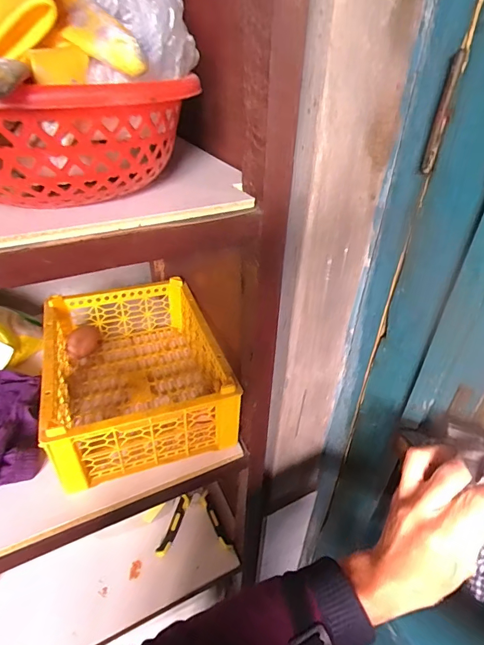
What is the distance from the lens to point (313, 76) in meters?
0.33

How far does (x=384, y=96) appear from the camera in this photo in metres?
0.35

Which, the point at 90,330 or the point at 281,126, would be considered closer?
the point at 281,126

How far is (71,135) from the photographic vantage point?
242mm

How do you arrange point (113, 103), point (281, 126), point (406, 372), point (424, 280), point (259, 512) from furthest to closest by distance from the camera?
point (259, 512), point (406, 372), point (424, 280), point (281, 126), point (113, 103)

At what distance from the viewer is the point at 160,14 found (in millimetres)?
251

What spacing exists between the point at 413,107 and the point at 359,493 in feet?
1.70

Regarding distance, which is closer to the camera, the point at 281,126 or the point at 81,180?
the point at 81,180

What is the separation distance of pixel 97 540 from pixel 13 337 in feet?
1.39

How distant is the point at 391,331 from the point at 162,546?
1.962ft

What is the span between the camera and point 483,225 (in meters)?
0.32

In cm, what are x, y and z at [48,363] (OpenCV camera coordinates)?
(-24.6, 5.3, 49.6)

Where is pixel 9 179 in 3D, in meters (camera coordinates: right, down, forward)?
(-0.149, -0.092, 0.253)

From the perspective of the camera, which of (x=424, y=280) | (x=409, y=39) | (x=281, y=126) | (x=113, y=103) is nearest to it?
(x=113, y=103)

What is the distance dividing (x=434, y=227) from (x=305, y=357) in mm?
216

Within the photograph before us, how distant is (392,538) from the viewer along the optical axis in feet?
1.18

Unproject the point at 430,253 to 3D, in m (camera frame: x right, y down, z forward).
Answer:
(0.183, -0.067, 0.377)

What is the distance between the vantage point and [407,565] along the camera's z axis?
339 millimetres

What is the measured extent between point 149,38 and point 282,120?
0.10m

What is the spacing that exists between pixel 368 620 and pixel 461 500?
0.14 meters

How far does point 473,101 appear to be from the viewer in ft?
1.01

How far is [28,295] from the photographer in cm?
75.8

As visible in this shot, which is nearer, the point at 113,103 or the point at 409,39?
the point at 113,103
